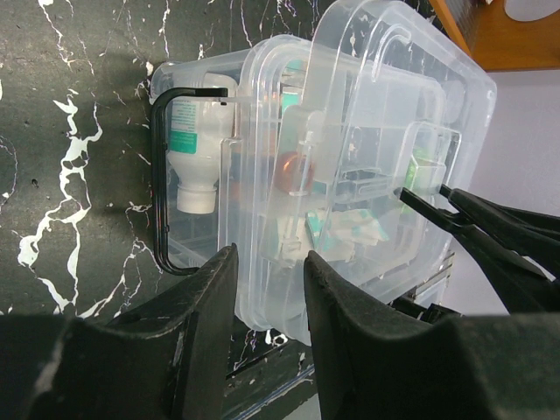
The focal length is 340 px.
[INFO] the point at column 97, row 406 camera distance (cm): 4.1
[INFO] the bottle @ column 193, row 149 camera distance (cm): 23.5
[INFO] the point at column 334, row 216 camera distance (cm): 22.5
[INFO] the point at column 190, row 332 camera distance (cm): 7.0
